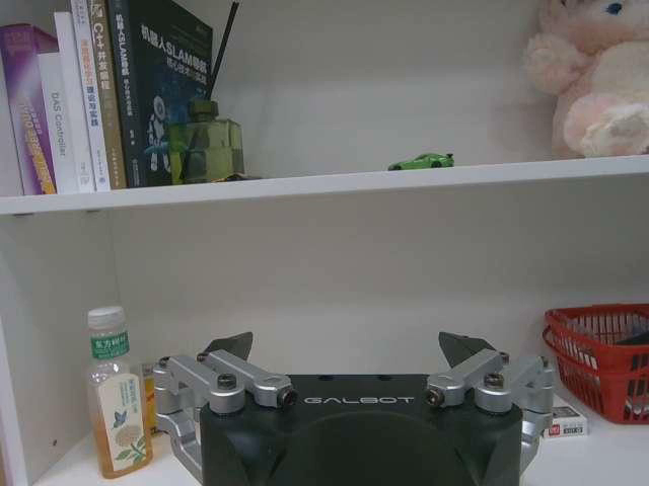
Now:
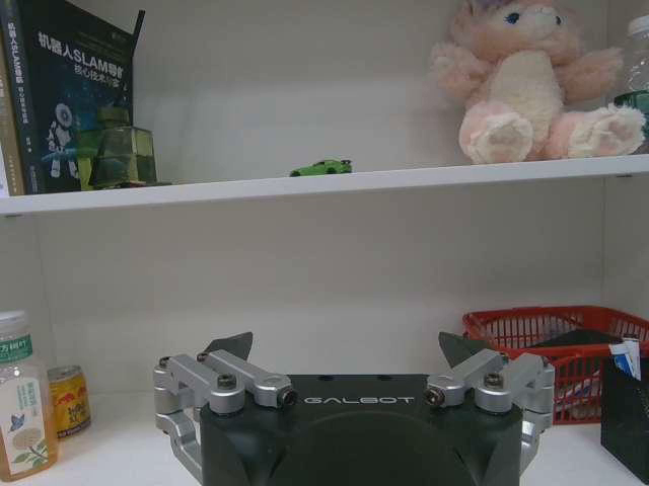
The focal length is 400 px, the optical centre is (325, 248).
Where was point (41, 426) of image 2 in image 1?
[140, 423]
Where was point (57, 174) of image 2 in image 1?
[155, 167]
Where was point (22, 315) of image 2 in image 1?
[120, 311]
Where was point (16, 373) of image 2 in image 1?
[115, 369]
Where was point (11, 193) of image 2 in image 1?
[112, 187]
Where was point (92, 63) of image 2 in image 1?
[180, 56]
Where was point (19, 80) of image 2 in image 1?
[125, 72]
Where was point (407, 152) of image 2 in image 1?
[488, 147]
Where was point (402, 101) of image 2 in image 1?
[484, 96]
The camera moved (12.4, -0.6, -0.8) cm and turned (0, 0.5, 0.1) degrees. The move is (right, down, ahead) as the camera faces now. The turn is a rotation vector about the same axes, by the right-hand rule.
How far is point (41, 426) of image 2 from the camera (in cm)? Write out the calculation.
In image 1: (140, 423)
Lens distortion: small
Without the rotation = (140, 423) rotated by (0, -0.5, -0.1) degrees = (136, 424)
Shift in x = 136 - 41 = 95 px
Pixels from centre = 136 - 325 = -189 px
Depth = (focal length × move right - pixels from centre × move ahead) / shift = (400 × 12.4 - (-189) × (-0.8)) / 95 = (4960 - 151.2) / 95 = 4808.8 / 95 = 50.6 cm
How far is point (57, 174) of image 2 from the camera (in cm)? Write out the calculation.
In image 1: (155, 167)
Lens distortion: small
Without the rotation = (155, 167) rotated by (0, -0.5, -0.1) degrees = (151, 167)
Shift in x = 151 - 57 = 94 px
Pixels from centre = 151 - 325 = -174 px
Depth = (focal length × move right - pixels from centre × move ahead) / shift = (400 × 12.4 - (-174) × (-0.8)) / 94 = (4960 - 139.2) / 94 = 4820.8 / 94 = 51.3 cm
